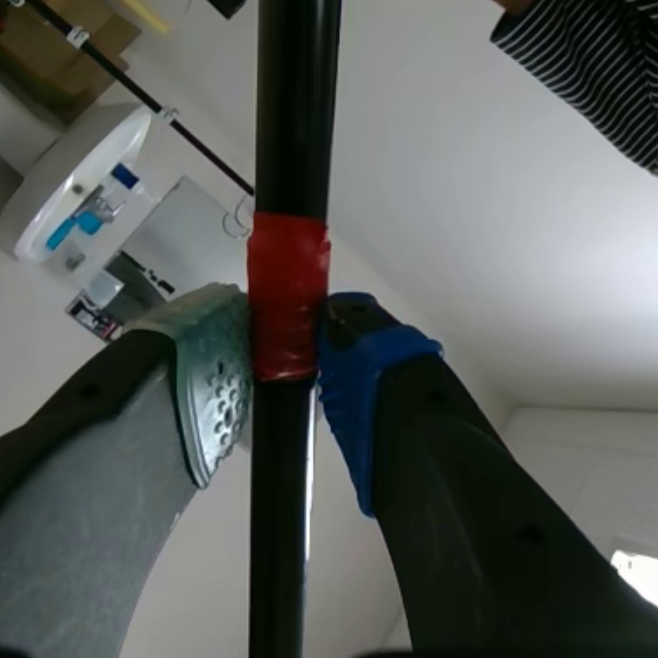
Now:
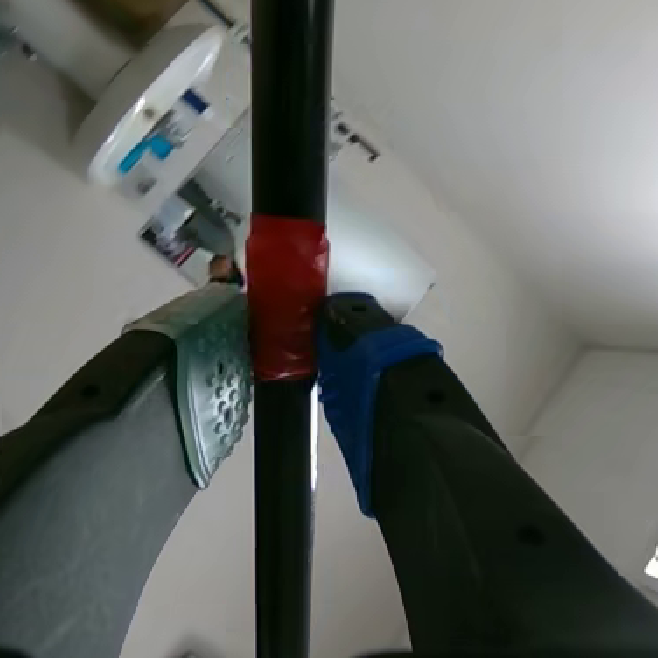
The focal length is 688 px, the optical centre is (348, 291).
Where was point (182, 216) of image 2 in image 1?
[112, 290]
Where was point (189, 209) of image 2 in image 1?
[119, 284]
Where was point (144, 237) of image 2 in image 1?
[72, 312]
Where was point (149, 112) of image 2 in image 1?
[78, 189]
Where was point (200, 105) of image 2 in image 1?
[130, 180]
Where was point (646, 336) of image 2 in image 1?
[572, 395]
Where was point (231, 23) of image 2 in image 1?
[158, 108]
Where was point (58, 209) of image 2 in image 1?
out of view
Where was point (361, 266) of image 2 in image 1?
hidden
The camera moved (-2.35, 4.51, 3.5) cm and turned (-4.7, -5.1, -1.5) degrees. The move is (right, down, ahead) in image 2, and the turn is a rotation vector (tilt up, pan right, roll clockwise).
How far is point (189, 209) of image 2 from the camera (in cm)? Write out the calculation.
Same point in image 1: (119, 284)
Lens distortion: small
Corrected for the turn = (119, 284) rotated by (4.7, 5.1, 1.5) degrees = (185, 223)
Shift in y = 223 - 209 = 14 px
Pixels from centre = 223 - 291 = -68 px
Depth = (focal length · move down - pixels from centre · move ahead) / shift = (688 · 4.51 - (-68) · 3.5) / 14 = (3102.88 - (-238)) / 14 = 3340.88 / 14 = 238.6 cm
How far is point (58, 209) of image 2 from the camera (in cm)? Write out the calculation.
Same point in image 1: out of view, so can't triangulate
Depth ≈ 224.8 cm
